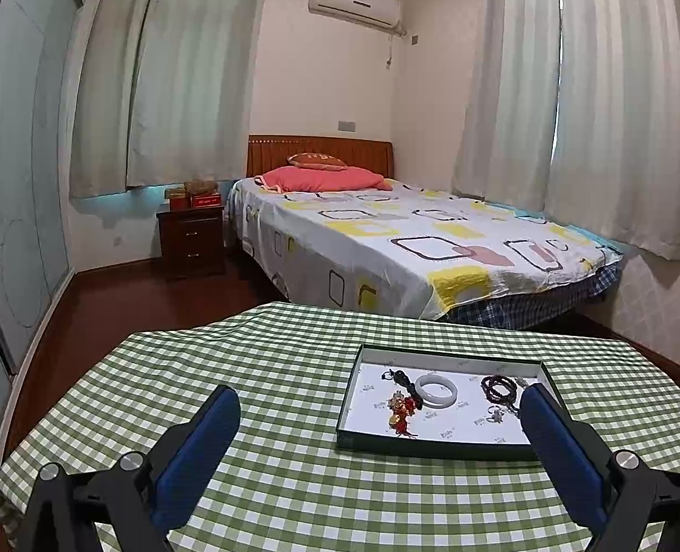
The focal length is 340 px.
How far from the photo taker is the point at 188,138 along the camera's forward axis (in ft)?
6.963

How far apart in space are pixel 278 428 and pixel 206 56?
2520mm

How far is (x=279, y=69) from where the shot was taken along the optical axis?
236.6 cm

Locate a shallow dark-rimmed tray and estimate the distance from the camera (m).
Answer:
(426, 447), 0.370 m

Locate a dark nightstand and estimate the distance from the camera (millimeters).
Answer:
[190, 242], 2137 millimeters

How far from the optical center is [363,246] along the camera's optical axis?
100.8cm

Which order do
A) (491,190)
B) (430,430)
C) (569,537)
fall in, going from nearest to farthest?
(569,537) → (430,430) → (491,190)

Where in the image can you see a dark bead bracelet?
(500,387)

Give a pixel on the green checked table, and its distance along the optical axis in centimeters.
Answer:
(326, 523), 29.1 centimeters

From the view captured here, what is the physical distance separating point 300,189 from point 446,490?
2083mm

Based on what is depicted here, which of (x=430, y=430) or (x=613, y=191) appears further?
(x=613, y=191)

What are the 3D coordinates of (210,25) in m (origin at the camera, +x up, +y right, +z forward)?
(1.820, -1.002, 1.872)

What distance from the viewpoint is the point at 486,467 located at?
35.4 centimetres

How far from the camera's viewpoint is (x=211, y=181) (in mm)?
2202

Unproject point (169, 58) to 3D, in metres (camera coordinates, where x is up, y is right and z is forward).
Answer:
(1.520, -1.243, 1.822)

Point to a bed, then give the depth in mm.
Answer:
[415, 246], 1032 mm

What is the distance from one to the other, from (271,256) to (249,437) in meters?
1.352

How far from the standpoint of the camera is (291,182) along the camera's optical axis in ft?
7.291

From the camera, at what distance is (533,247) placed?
4.041ft

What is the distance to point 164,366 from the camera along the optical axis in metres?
0.531

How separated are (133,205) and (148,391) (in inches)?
86.23

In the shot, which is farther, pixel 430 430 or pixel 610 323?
pixel 610 323

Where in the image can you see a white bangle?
[437,391]
